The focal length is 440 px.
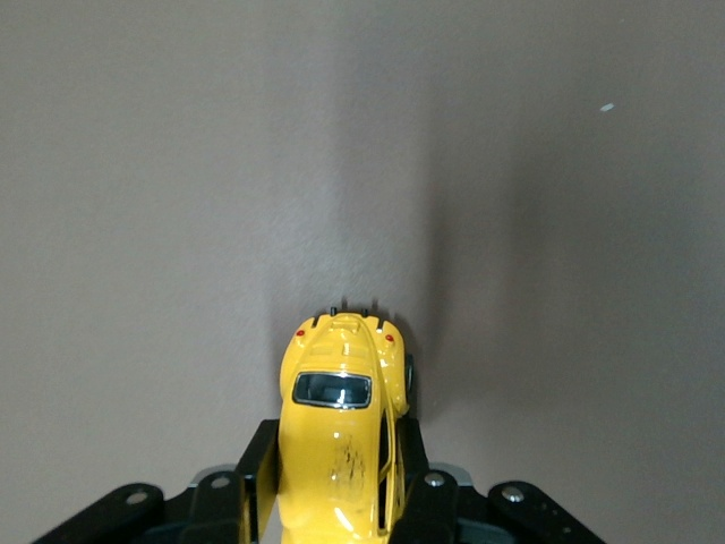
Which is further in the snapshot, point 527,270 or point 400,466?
point 527,270

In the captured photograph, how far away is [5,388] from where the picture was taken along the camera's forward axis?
0.18 meters

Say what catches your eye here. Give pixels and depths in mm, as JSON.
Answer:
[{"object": "car", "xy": [340, 391], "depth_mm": 144}]

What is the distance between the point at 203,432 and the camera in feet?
0.58

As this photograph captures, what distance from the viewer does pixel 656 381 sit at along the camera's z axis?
0.16 meters

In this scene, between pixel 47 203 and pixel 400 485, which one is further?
pixel 47 203

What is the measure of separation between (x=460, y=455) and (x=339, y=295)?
77 millimetres

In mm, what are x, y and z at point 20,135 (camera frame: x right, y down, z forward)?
(-133, -54, 168)

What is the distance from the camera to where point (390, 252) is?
16.1 centimetres

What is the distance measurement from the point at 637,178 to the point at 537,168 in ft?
0.11

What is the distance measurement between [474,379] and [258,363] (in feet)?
0.27

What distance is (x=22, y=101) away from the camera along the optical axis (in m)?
0.17

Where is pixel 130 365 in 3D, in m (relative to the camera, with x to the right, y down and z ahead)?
(-0.094, 0.036, 0.175)

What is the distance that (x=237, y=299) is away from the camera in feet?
0.55

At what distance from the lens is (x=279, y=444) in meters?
0.15

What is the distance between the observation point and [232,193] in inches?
6.40

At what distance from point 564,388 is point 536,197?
7.2 cm
